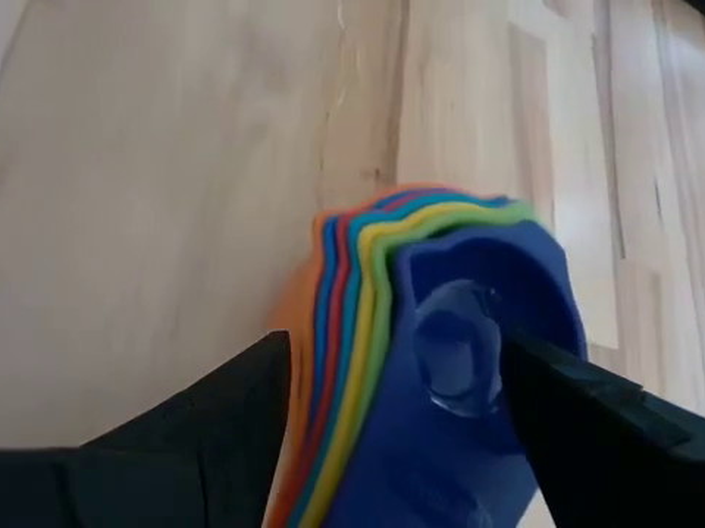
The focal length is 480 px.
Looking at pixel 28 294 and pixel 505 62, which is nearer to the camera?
pixel 28 294

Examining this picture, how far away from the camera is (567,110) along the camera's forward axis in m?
0.27

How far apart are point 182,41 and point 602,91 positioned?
0.25 metres

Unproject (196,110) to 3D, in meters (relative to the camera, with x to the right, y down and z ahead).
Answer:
(-0.054, -0.053, 0.165)

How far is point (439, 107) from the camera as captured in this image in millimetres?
221

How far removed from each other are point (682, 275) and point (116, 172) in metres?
0.30

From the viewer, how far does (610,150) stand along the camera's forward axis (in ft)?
0.91

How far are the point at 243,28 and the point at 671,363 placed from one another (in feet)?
0.87

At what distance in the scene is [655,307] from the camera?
0.845 feet

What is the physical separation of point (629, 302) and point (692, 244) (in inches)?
3.37

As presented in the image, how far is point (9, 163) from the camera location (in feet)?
0.44

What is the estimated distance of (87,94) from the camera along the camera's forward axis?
15.0cm

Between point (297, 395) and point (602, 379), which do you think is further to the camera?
point (297, 395)

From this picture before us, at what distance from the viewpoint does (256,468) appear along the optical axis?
7.9cm

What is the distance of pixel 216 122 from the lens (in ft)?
0.55

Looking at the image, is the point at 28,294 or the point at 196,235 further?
the point at 196,235

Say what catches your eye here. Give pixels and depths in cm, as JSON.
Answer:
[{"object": "dark blue handle", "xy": [481, 294], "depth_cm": 11.9}]

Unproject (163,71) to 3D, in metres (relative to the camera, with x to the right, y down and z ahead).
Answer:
(-0.065, -0.066, 0.164)
